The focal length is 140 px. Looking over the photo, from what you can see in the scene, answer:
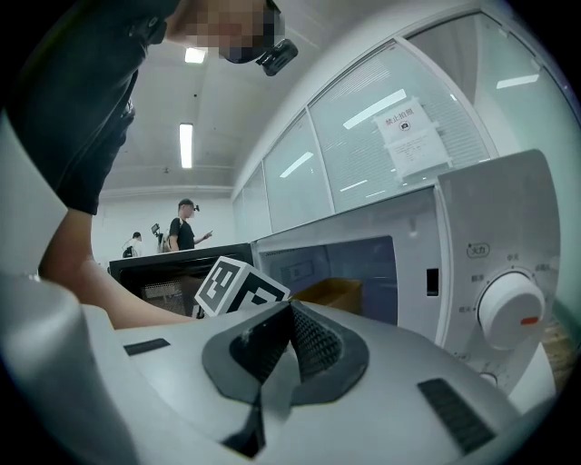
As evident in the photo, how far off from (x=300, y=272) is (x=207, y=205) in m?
3.856

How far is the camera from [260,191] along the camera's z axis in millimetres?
2134

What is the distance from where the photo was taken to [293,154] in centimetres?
139.5

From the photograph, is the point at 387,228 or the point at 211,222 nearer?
the point at 387,228

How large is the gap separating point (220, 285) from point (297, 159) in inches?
58.91

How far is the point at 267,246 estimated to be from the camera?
0.916 feet

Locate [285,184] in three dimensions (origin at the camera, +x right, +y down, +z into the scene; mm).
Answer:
(-64, -573, 1566)

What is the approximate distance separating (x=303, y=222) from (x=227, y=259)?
4.073ft

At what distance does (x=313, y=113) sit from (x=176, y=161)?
3.811m

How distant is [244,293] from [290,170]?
1.538m

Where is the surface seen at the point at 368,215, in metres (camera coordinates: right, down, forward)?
(0.071, -0.016, 0.117)

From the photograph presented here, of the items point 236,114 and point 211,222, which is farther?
point 211,222

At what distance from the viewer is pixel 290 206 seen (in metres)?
1.512

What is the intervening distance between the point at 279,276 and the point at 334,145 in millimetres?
1098

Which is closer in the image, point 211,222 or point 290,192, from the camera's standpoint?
point 290,192

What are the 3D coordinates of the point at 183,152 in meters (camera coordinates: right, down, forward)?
(-1.867, -1.421, 1.837)

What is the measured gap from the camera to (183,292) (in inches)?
9.66

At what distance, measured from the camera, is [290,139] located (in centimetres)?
140.6

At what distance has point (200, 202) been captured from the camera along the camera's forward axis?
3282 millimetres

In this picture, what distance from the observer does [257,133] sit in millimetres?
2109

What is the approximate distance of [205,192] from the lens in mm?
3406

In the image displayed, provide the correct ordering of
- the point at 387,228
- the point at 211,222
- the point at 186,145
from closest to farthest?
the point at 387,228
the point at 186,145
the point at 211,222

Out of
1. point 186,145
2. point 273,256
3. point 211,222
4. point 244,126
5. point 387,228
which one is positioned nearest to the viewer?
point 387,228
